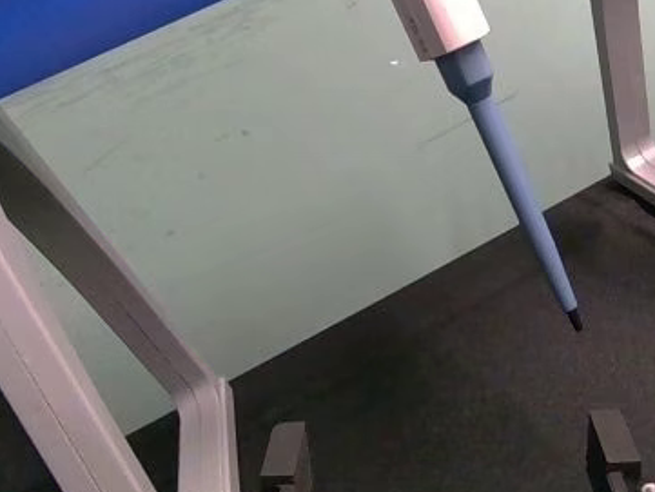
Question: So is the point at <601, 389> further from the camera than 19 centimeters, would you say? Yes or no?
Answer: yes

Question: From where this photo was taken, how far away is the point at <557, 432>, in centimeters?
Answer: 29

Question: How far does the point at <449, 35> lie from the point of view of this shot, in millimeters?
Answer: 219

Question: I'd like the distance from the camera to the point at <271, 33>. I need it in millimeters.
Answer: 634

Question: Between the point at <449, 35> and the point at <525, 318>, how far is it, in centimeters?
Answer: 18

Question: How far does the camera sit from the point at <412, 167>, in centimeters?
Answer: 72

